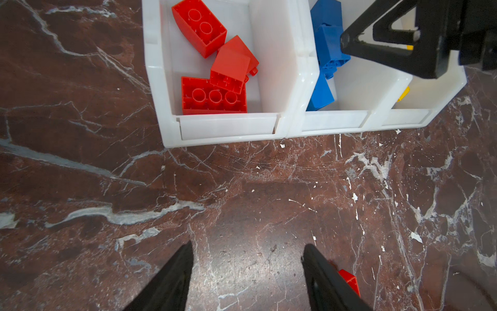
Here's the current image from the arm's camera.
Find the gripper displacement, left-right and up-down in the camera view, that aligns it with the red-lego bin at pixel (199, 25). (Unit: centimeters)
Translate 5 centimetres left and 12 centimetres up.

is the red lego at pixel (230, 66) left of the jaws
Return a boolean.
True

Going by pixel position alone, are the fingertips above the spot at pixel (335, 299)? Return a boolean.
True.

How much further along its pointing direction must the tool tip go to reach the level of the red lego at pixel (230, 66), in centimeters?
Close to 12 centimetres.

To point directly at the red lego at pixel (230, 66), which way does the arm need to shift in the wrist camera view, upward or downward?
It's up.

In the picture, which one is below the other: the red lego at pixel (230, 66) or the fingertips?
The fingertips appear below the red lego at pixel (230, 66) in the picture.

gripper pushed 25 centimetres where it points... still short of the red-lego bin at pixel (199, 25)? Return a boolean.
False

